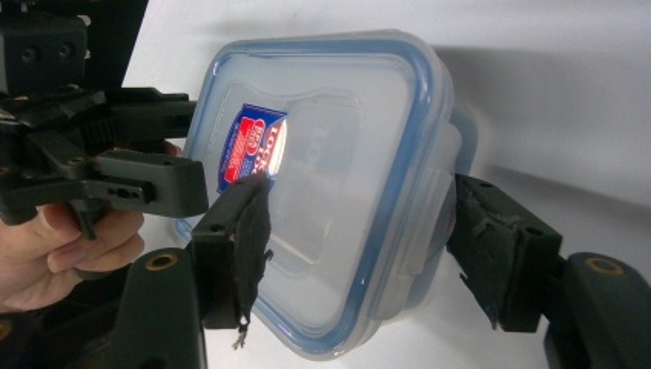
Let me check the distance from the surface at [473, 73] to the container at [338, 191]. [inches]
2.9 inches
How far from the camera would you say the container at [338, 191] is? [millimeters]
92 millimeters
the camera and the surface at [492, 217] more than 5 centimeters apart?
yes
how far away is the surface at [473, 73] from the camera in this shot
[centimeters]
12.3 centimeters
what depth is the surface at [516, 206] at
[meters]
0.074 meters
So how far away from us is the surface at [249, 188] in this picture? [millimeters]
86 millimeters
